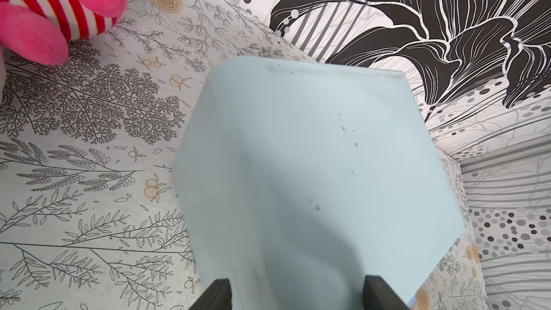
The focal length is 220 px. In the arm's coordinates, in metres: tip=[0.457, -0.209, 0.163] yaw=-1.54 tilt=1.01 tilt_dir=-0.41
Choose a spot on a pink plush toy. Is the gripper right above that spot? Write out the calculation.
Pink plush toy: at (53, 3)
Where the gripper would land: (293, 286)
Error right in the image ≈ -0.143 m
Error up in the image ≈ 0.167 m
Image right, in the arm's axes = (cos(yaw), sin(yaw)) = (cos(-1.54), sin(-1.54)) = (0.031, -1.000)
Image up, in the arm's axes = (-sin(yaw), cos(yaw)) = (1.000, 0.031)
Move = error right * image right + error up * image up = -0.143 * (0.031, -1.000) + 0.167 * (1.000, 0.031) = (0.163, 0.148) m
Goal = tip + move = (0.457, -0.209) + (0.163, 0.148) = (0.620, -0.061) m
Distance to move = sqrt(0.163^2 + 0.148^2) = 0.220 m
Lined up (within 0.02 m)? 0.220 >= 0.02, so no
